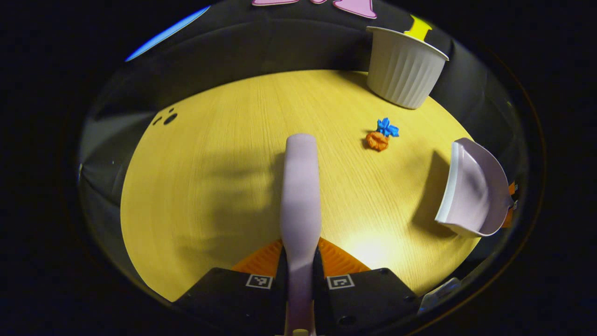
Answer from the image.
| the point at (390, 95) depth from viewpoint | 26.6 cm |
| the point at (359, 108) or the point at (398, 258) in front | The point at (398, 258) |
| lens-to-point at (275, 153) distance | 20.3 cm |
| greater camera distance (the point at (359, 87), the point at (383, 164)) | The point at (359, 87) |
| lens-to-point at (339, 88) distance | 30.1 cm |
